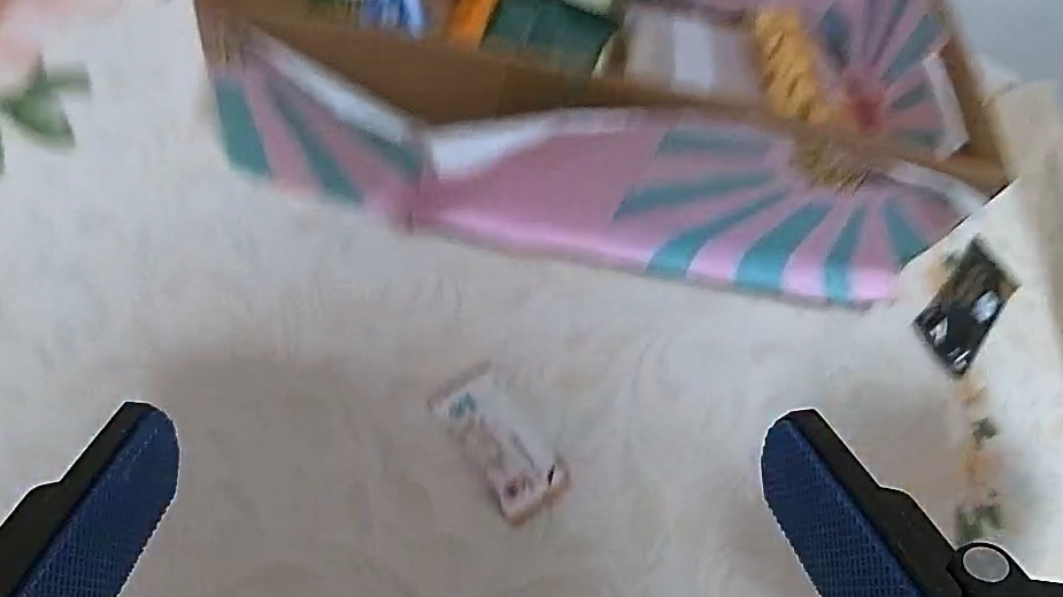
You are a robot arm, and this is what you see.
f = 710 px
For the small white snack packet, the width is 2.9 centimetres.
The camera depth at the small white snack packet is 24.0 centimetres.
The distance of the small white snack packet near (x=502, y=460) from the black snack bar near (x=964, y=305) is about 25.6 centimetres.
